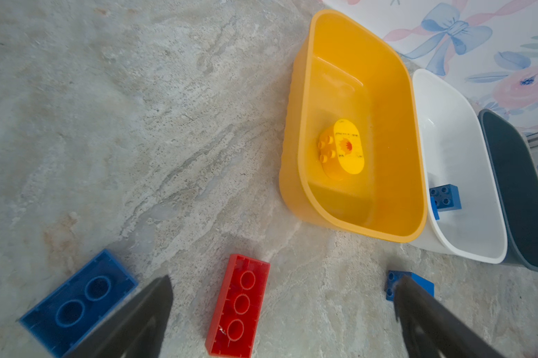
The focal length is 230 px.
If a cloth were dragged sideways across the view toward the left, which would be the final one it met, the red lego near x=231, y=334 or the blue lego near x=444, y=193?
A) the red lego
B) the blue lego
A
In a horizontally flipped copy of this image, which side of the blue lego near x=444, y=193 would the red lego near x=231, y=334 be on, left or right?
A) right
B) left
A
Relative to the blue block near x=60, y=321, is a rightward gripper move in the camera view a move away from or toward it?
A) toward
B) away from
B
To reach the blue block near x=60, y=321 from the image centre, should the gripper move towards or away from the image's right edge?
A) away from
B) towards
A
